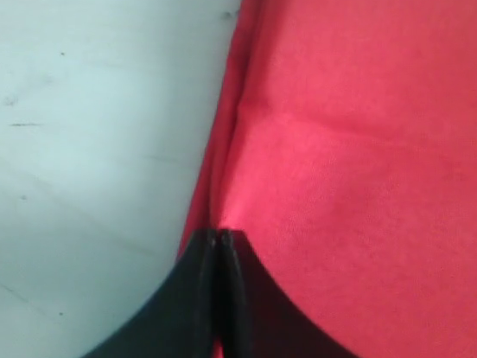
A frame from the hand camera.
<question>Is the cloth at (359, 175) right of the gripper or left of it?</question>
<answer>Right, as far as I can tell.</answer>
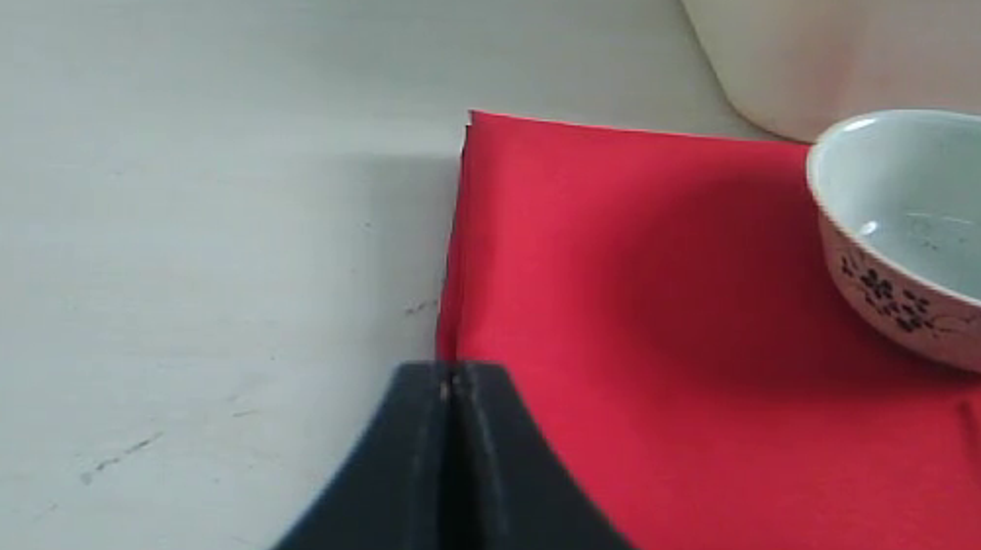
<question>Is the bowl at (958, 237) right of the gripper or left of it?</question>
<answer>Right, as far as I can tell.</answer>
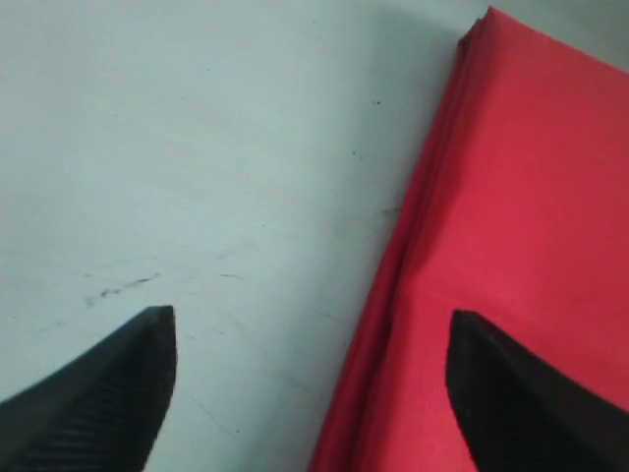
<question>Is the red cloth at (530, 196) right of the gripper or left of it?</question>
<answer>Right, as far as I can tell.</answer>
